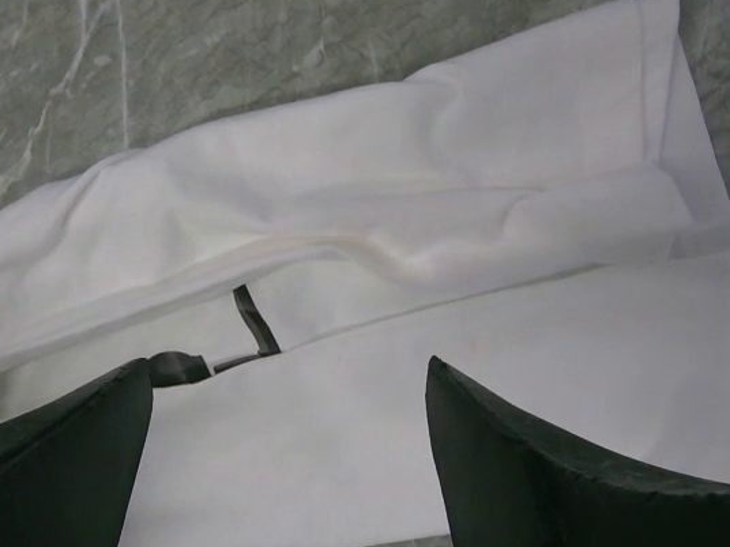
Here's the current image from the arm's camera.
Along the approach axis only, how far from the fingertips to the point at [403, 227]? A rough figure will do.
10 cm
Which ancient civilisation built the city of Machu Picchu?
The Inca built Machu Picchu.
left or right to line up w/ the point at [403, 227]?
right
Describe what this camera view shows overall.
A piece of white fabric, possibly a garment, lies folded and wrinkled on a grey-green surface with pale, marble-like veins. Some dark strips show on or between the layers of fabric. Two dark gripper fingers reach in from the lower left and lower right.
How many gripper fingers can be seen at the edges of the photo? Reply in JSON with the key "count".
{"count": 2}
